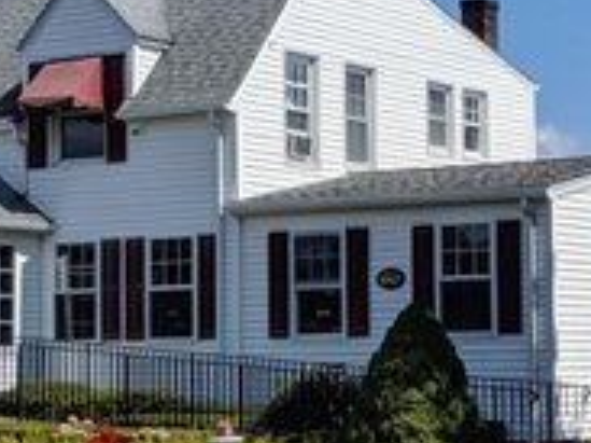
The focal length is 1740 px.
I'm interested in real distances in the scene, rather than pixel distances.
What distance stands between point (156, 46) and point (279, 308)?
5.01 metres

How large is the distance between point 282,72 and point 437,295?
4.94 meters

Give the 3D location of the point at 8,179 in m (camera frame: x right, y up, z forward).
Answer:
(-4.43, 0.64, 28.26)

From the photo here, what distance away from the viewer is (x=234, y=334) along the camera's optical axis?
2536 cm

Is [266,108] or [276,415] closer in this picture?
[276,415]

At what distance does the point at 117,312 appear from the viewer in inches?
1047

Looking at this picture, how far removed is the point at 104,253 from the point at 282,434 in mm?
6769

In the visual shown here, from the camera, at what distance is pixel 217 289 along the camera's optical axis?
83.2 ft

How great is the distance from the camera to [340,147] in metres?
27.1

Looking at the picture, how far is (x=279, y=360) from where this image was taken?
2478cm

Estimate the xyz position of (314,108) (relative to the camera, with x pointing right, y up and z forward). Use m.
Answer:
(0.31, 1.71, 26.77)

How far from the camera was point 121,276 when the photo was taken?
87.1 ft

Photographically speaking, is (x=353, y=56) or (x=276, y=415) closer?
(x=276, y=415)

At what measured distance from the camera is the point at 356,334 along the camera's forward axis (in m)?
24.1

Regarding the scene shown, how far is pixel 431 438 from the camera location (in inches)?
686

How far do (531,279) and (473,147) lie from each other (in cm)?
790

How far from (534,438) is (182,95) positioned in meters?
7.77

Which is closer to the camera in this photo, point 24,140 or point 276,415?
point 276,415

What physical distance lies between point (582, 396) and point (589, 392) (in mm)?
95

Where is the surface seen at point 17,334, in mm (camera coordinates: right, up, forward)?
(-4164, -1730, 27268)

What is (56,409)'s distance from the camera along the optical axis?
969 inches
